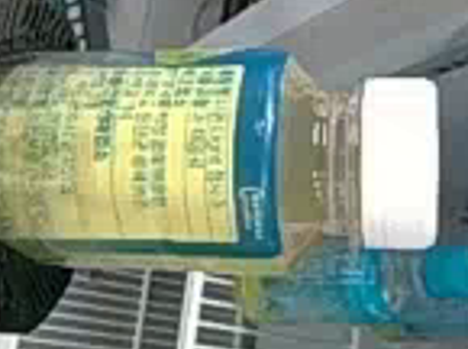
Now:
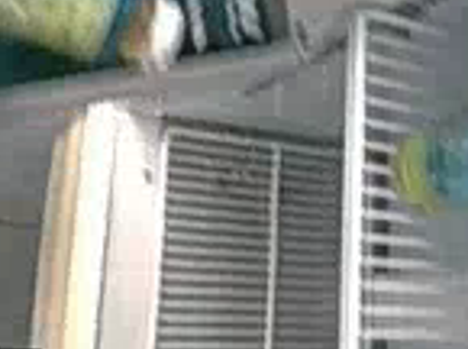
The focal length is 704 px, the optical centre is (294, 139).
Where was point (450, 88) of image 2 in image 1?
hidden
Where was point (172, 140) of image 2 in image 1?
hidden
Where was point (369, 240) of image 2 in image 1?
out of view
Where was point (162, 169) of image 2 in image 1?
hidden
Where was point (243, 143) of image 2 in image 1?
hidden
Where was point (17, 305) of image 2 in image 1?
out of view
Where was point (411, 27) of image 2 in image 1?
hidden
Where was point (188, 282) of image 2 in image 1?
out of view
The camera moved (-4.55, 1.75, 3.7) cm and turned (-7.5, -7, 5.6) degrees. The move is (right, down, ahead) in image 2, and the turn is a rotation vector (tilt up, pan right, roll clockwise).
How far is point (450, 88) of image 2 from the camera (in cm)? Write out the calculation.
In image 1: hidden, so can't triangulate
Estimated depth ≈ 59.3 cm
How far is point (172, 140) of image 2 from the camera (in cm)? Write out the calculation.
In image 1: hidden, so can't triangulate
Estimated depth ≈ 94.3 cm
